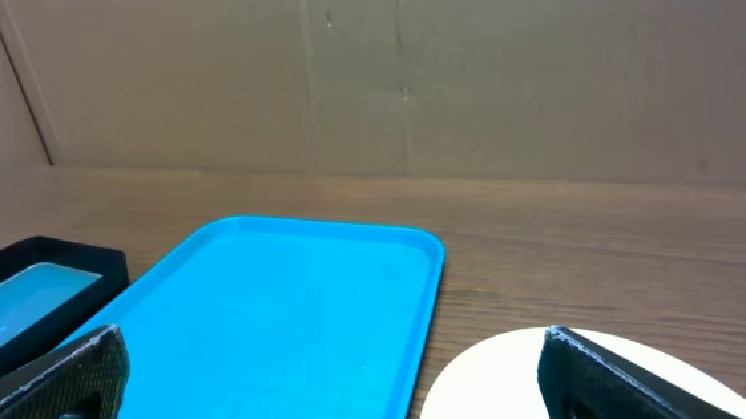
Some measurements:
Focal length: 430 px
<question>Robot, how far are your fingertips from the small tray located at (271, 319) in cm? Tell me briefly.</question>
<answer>30.0 centimetres away.</answer>
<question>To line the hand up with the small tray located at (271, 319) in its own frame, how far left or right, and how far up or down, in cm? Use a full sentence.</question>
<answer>The gripper should go 5.4 centimetres to the left and 19.0 centimetres down.</answer>
